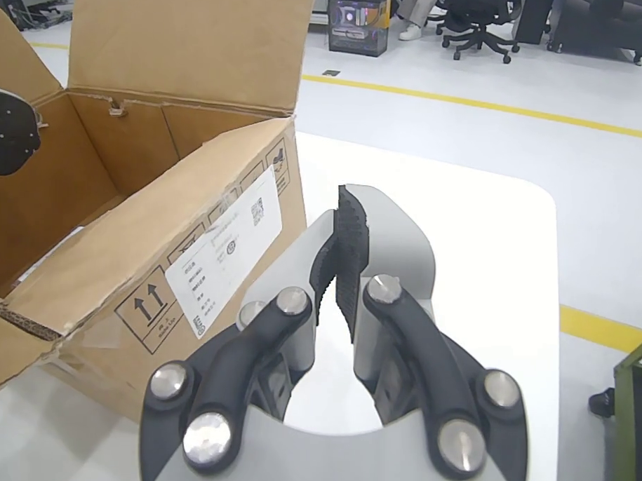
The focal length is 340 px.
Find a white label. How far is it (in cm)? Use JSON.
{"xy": [222, 262], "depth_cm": 24.6}
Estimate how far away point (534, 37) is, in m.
3.012
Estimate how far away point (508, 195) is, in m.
0.464
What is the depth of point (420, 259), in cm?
9.7
